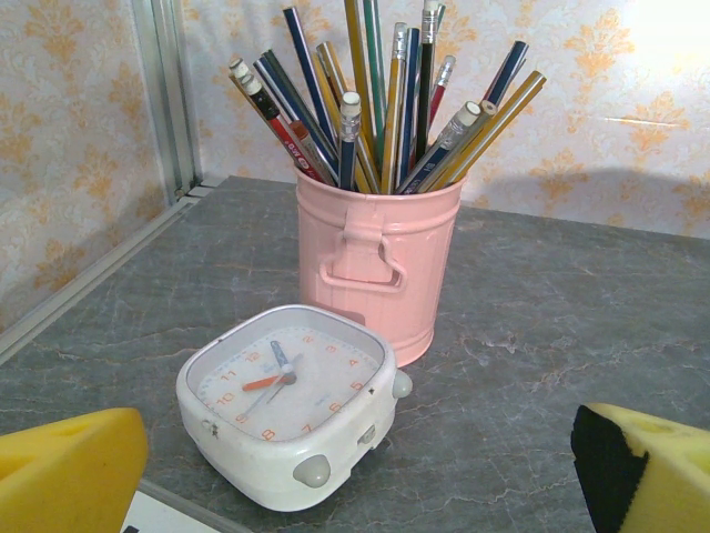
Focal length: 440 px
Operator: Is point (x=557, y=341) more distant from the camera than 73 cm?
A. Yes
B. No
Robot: B. No
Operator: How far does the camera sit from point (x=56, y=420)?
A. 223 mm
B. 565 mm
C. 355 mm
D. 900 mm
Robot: A. 223 mm
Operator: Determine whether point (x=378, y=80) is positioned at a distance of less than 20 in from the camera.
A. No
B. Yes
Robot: B. Yes
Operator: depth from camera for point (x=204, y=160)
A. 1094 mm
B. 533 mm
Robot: B. 533 mm
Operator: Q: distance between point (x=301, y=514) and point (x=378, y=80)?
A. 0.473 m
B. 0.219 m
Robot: B. 0.219 m
